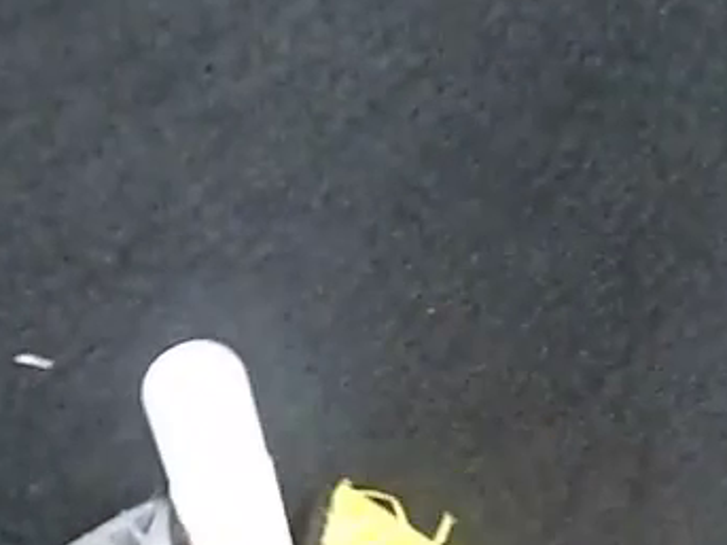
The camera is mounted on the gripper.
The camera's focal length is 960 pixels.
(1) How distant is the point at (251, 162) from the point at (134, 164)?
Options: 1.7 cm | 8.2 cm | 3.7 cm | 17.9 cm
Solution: 1.7 cm
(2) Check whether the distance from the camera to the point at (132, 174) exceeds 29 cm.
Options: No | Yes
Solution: No
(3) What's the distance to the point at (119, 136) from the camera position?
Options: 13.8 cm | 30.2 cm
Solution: 13.8 cm
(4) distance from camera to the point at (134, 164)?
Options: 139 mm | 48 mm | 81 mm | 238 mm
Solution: 139 mm
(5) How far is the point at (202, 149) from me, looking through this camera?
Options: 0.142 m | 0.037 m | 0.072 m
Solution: 0.142 m
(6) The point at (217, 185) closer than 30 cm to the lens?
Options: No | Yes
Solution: Yes
